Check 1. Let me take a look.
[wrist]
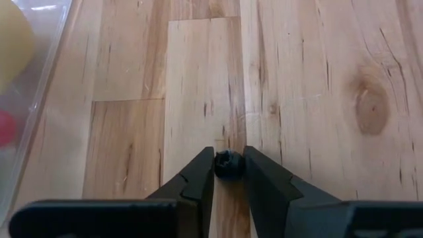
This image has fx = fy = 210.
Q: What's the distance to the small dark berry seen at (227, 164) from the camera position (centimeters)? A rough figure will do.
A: 10
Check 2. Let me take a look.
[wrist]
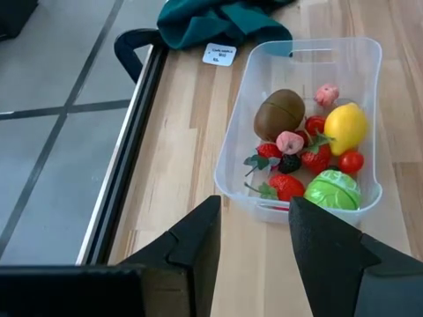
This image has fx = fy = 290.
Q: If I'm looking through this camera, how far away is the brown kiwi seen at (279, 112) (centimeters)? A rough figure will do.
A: 31
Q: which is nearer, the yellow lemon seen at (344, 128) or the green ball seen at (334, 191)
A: green ball
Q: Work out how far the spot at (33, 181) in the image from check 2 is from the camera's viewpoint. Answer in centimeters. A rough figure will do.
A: 178
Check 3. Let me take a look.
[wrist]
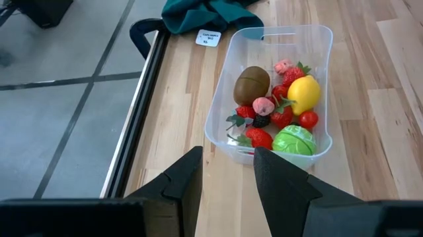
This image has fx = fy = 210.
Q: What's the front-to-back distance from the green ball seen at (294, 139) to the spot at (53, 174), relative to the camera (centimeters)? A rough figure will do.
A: 130
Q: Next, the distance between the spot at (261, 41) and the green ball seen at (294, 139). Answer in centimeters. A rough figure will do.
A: 24
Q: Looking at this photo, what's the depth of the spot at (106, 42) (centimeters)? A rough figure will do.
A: 224
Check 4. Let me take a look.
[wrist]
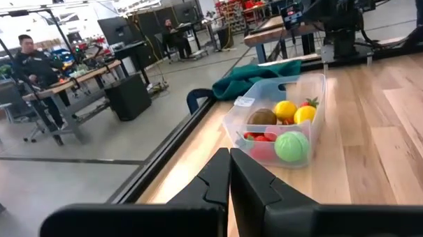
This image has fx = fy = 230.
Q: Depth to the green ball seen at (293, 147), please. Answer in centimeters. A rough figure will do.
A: 31
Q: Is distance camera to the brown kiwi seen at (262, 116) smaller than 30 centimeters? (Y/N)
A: N
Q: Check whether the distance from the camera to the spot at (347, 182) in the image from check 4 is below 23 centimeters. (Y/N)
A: N
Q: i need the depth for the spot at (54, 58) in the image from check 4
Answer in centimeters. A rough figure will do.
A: 348
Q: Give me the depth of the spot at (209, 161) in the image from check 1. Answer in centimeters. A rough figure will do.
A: 9
